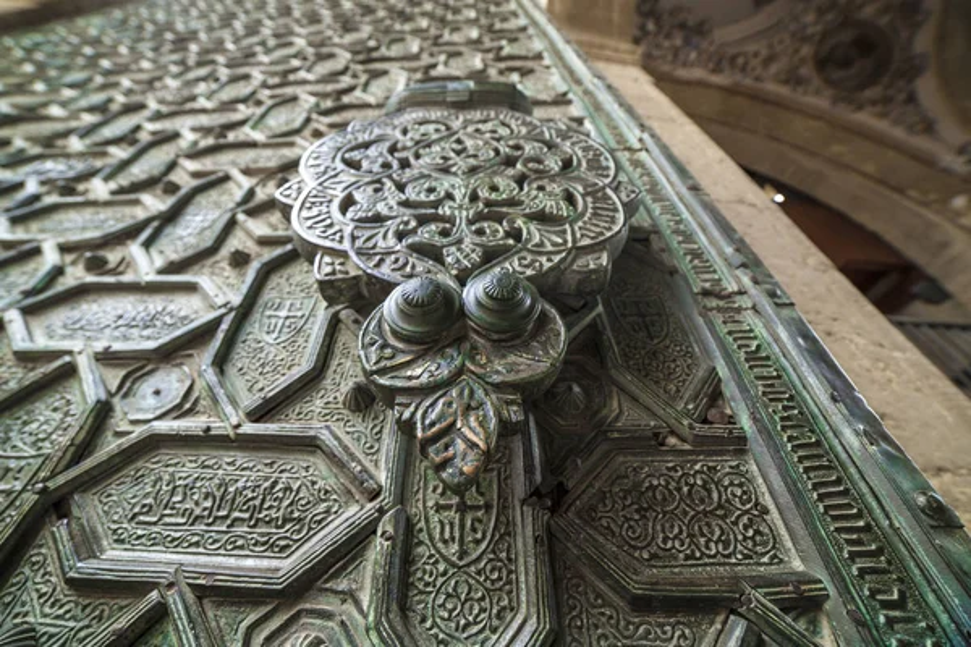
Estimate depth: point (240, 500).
Roughly 37.6 cm from the viewpoint.
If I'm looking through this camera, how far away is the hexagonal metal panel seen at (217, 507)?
Estimated at 37.4 cm.
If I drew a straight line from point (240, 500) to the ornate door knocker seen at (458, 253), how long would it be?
Looks like 24.3 cm.
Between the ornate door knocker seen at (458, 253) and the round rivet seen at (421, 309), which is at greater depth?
The ornate door knocker is the farther one.
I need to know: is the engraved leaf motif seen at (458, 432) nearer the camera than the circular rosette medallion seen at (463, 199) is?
Yes
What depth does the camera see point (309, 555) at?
34.1 cm from the camera.
